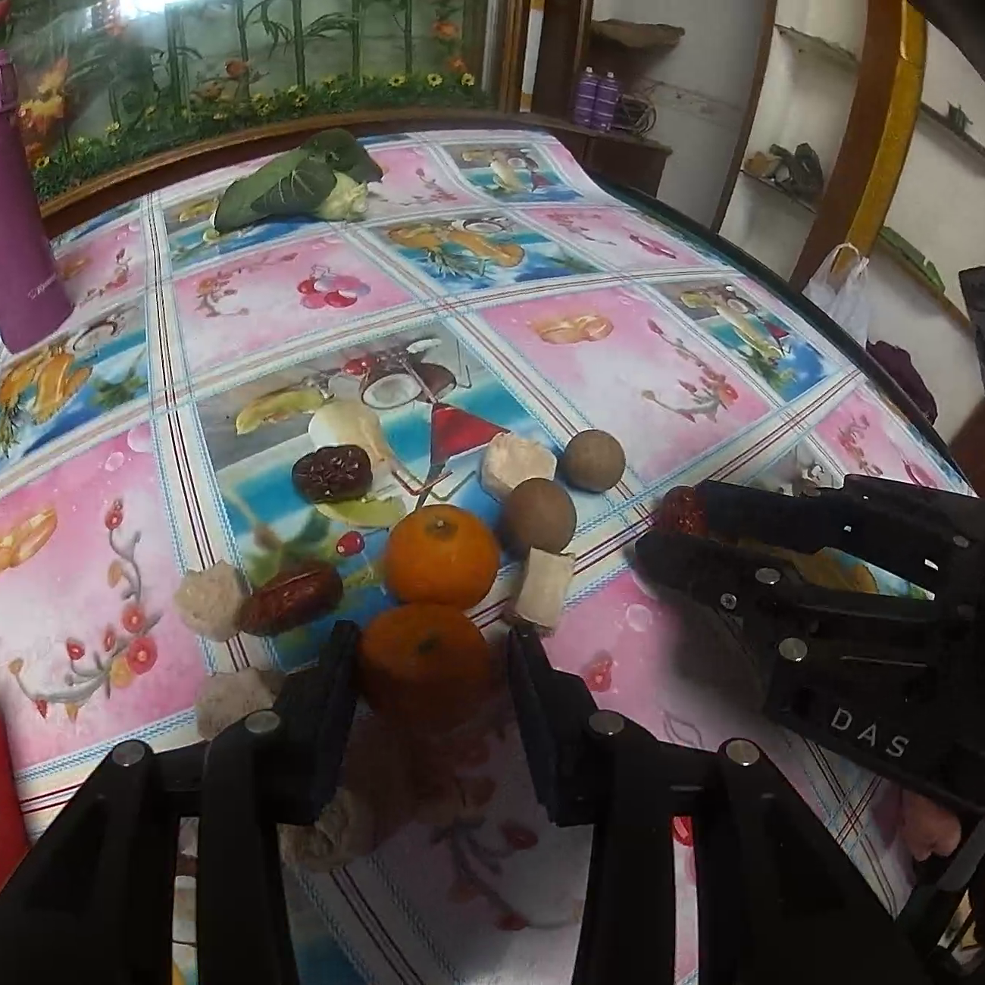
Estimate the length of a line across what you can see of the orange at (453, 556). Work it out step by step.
Real size ≈ 3.1 cm
Endpoints: (386, 548), (498, 562)
Size in pixels = sqrt((498 - 386)^2 + (562 - 548)^2) = 113 px
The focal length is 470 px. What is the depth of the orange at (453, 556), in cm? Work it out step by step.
Depth = focal length * real size / size in pixels = 470 * 3.1 / 113 = 12.9 cm
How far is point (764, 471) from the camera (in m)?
0.18
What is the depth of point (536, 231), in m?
0.32
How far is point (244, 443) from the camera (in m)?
0.17
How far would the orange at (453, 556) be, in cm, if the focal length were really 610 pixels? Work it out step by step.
Depth = focal length * real size / size in pixels = 610 * 3.1 / 113 = 16.7 cm
